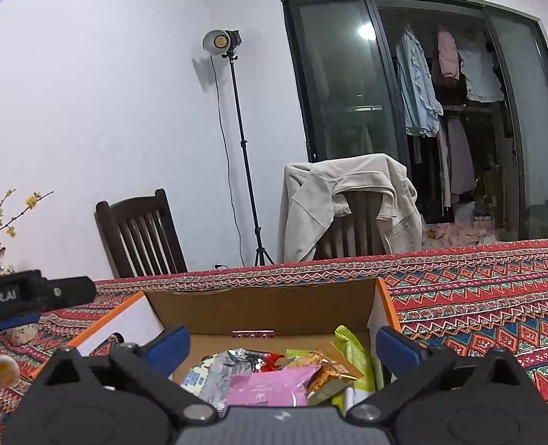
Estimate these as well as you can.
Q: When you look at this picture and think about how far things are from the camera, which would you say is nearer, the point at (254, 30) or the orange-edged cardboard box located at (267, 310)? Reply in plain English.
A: For the point at (254, 30) versus the orange-edged cardboard box located at (267, 310), closer to the camera is the orange-edged cardboard box located at (267, 310).
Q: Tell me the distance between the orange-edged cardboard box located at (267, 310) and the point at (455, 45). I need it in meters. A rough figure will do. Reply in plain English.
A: The vector from the orange-edged cardboard box located at (267, 310) to the point at (455, 45) has a length of 2.86 m.
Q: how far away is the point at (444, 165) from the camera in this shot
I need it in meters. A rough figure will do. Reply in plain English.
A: From the viewpoint of this photo, the point at (444, 165) is 2.62 m away.
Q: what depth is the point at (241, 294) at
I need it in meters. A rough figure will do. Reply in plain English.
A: The camera is separated from the point at (241, 294) by 0.34 m.
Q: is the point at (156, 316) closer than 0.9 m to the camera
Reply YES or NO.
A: YES
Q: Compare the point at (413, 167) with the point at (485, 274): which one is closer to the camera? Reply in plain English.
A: Between the point at (413, 167) and the point at (485, 274), the one more in the foreground is the point at (485, 274).
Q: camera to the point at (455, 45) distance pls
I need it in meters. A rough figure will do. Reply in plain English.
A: The point at (455, 45) has a depth from the camera of 1.85 m.
